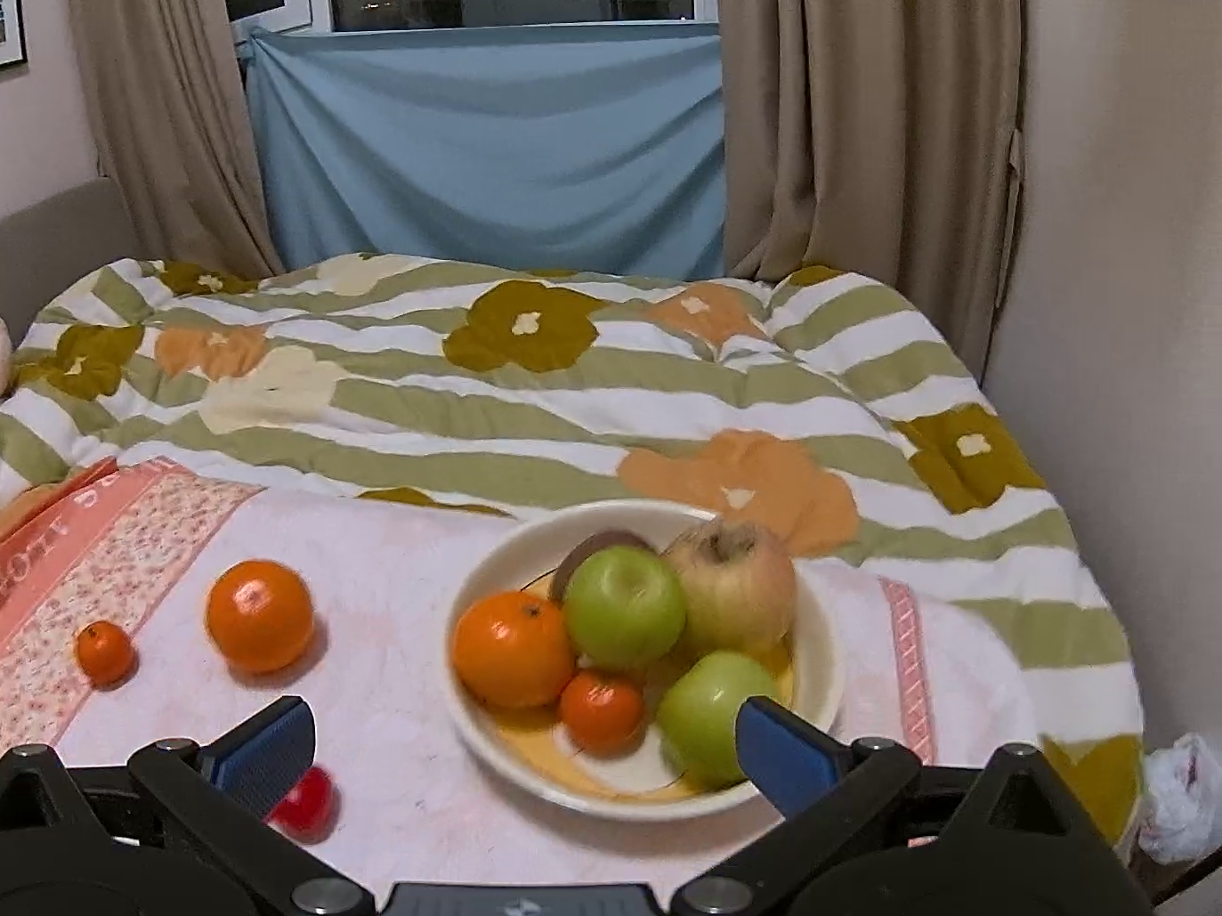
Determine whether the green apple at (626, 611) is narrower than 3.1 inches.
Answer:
yes
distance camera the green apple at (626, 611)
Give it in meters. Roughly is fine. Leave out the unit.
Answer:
0.27
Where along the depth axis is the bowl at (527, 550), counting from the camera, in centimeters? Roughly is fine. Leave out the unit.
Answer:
38
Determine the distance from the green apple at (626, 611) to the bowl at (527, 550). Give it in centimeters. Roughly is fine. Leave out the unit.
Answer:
11
